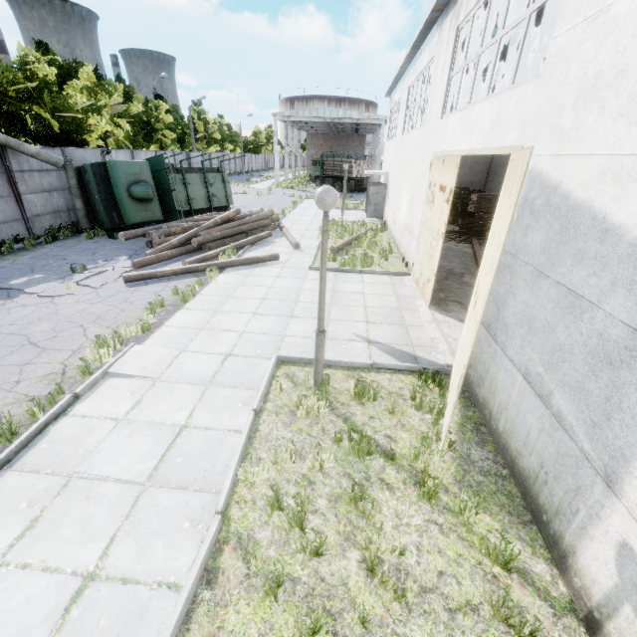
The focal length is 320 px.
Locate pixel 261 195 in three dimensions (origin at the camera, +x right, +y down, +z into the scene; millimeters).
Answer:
(-5890, -12652, 32781)

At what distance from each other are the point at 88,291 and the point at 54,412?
574 cm

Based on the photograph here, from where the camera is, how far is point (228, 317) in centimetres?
831

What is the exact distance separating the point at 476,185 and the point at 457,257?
15316 millimetres

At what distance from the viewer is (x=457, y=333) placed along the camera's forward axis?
7.75 meters

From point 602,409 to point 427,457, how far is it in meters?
1.97

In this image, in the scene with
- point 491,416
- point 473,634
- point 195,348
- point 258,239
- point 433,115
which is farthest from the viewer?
point 258,239

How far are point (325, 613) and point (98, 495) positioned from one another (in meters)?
3.00

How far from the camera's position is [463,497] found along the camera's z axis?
4.09 metres

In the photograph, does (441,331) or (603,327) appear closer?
(603,327)

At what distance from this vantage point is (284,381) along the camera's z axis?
6031 mm

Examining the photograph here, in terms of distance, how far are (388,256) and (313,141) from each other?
176 ft

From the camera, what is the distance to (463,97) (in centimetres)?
2292

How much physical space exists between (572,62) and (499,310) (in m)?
3.17

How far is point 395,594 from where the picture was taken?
3123mm

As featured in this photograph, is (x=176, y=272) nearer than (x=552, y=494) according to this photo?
No

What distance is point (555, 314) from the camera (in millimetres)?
3725

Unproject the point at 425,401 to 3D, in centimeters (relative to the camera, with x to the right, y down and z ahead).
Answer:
(191, 148, 568)

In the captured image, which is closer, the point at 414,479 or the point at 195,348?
the point at 414,479

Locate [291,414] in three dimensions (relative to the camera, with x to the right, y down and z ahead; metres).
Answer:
(-0.45, 1.59, 5.27)

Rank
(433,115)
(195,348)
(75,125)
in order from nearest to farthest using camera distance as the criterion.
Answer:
(195,348) < (433,115) < (75,125)

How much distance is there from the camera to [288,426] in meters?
5.04

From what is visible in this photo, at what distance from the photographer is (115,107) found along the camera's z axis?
20734 millimetres
